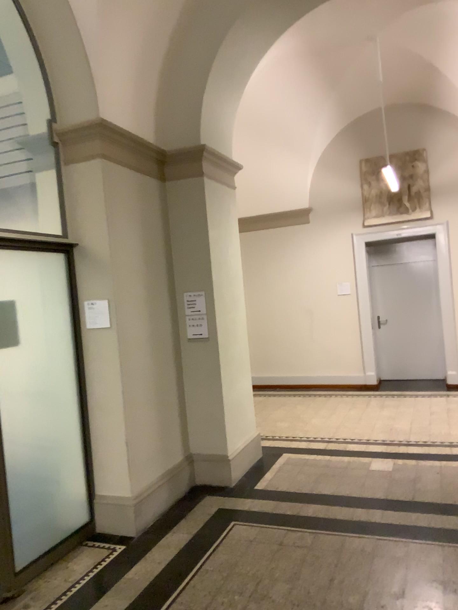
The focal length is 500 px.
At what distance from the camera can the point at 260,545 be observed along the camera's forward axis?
3312mm

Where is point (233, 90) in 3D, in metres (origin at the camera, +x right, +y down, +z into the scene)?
(0.06, -2.00, 4.86)

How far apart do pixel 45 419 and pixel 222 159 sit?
8.89 ft

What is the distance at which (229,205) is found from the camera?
488cm

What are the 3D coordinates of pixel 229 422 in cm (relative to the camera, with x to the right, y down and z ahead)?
(1, 114, 463)

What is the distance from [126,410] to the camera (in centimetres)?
373

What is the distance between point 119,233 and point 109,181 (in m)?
0.40

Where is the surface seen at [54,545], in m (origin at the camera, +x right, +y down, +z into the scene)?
(-1.19, 1.70, 3.45)

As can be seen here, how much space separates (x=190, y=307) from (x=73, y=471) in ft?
5.35

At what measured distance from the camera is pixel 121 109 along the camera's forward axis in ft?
13.1

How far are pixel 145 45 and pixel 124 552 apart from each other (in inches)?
150

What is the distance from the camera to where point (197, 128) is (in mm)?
4469

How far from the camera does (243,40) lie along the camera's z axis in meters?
4.55

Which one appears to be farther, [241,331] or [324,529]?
[241,331]

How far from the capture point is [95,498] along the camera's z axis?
3770 mm

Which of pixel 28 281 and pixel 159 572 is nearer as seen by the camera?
pixel 159 572

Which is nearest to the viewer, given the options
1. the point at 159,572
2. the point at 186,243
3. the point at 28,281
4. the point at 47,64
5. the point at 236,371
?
the point at 159,572

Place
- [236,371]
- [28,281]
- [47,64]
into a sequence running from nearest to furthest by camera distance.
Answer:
[28,281] < [47,64] < [236,371]

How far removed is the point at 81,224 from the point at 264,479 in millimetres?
2673

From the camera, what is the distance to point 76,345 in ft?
12.7

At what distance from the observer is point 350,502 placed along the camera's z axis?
383 centimetres

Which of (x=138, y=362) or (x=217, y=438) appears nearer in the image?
(x=138, y=362)

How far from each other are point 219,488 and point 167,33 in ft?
12.8
